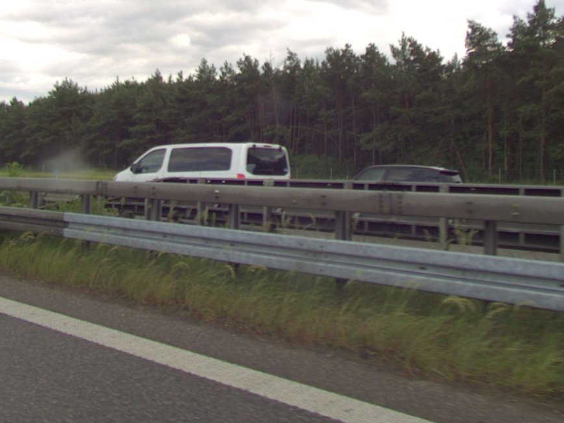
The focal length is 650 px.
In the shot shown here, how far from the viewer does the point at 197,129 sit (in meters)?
66.3

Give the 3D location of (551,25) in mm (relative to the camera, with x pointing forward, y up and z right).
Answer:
(46490, 12878, 19118)

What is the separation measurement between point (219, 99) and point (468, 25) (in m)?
30.5

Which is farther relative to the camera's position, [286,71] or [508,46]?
[286,71]

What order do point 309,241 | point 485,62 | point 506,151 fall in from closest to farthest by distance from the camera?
point 309,241, point 485,62, point 506,151

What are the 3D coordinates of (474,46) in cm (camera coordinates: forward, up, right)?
(5096, 1260, 1501)

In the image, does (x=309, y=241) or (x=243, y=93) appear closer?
(x=309, y=241)

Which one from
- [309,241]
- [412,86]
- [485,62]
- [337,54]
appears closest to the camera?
[309,241]

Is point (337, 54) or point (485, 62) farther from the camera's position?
point (337, 54)

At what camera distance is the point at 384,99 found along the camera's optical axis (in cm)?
5272

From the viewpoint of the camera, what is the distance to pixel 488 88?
5135 centimetres

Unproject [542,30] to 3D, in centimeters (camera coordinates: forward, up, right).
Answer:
(4758, 1284, 1888)

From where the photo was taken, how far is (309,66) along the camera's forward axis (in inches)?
2494

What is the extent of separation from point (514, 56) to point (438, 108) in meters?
6.55

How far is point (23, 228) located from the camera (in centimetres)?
859

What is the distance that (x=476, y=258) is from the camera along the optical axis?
23.4 feet

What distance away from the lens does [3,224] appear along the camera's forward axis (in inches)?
354

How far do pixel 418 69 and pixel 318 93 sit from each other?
882 cm

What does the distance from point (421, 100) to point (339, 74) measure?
9.64 meters

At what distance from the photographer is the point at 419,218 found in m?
5.21

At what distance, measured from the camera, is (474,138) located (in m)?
57.8

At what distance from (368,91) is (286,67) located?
1461 cm

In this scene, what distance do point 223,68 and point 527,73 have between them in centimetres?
3507
